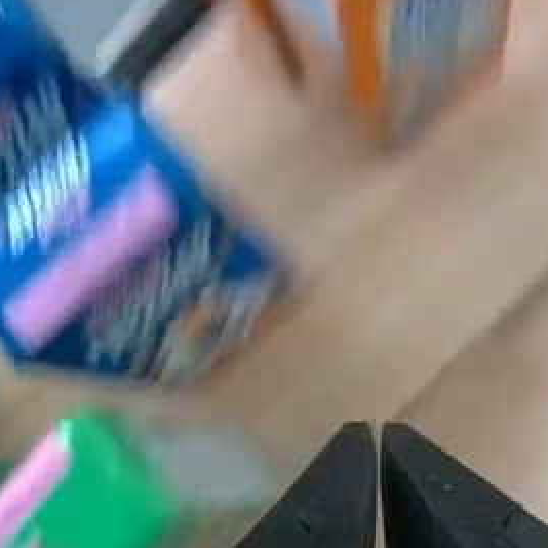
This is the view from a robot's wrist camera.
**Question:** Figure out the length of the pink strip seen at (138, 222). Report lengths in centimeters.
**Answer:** 5.6 cm

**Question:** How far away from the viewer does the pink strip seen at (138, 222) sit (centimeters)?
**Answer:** 17.2 cm

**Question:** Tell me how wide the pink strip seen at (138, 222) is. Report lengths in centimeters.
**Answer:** 1.3 cm

